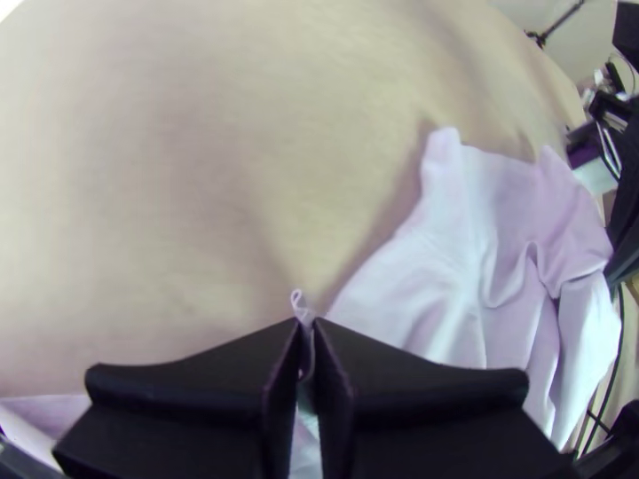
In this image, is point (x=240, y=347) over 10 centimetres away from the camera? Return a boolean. false
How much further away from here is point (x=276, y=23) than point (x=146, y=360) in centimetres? 7.1 centimetres
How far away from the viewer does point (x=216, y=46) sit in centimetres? 17.1 centimetres
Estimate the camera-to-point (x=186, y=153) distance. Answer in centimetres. 14.9 centimetres
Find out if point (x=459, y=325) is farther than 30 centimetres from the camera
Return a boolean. false
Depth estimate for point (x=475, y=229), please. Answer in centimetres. 18.1 centimetres
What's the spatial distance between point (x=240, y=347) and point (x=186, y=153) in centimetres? 12.0 centimetres
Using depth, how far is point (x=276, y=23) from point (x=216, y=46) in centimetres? 5.3 centimetres
